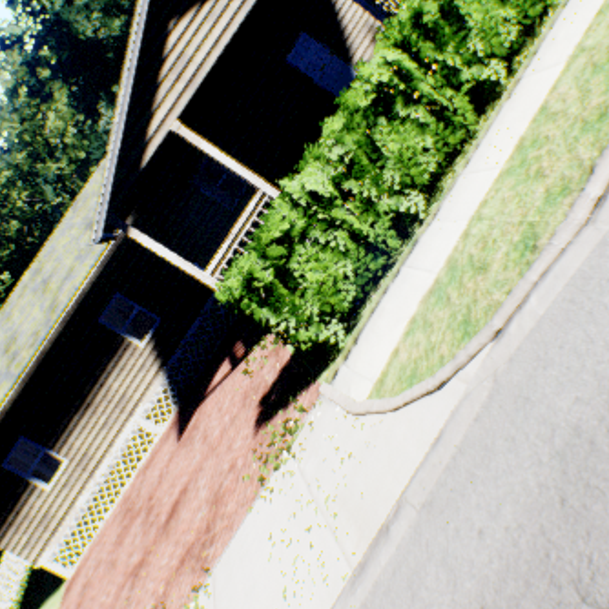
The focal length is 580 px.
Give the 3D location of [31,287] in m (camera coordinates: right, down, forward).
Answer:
(-9.41, -0.70, 20.06)

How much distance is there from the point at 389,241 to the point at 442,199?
104 cm

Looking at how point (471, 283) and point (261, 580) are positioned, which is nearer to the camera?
point (471, 283)

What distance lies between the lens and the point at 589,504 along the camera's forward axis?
4.06 m

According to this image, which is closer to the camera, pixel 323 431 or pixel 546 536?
pixel 546 536

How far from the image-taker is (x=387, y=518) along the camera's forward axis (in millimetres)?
5925

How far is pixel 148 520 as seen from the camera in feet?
46.4

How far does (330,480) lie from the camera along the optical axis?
730 centimetres

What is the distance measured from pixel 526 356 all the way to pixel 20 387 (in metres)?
16.0

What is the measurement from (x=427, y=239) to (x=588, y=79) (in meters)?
2.93

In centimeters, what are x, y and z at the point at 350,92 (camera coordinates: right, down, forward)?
(74, -340, 895)

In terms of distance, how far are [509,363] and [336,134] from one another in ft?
15.6

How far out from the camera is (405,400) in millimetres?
6667

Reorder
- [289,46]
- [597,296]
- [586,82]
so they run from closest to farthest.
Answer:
[597,296] → [586,82] → [289,46]

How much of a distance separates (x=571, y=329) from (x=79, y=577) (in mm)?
16873

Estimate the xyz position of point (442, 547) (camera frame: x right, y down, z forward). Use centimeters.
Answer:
(114, 197, 507)

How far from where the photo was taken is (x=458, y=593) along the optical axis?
15.3ft

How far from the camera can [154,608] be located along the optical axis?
414 inches

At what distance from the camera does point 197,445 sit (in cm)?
1399

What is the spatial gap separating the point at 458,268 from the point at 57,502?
51.5 ft

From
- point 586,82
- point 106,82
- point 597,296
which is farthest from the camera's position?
point 106,82

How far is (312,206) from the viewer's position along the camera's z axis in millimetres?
8951

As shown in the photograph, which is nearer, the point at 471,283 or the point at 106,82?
the point at 471,283
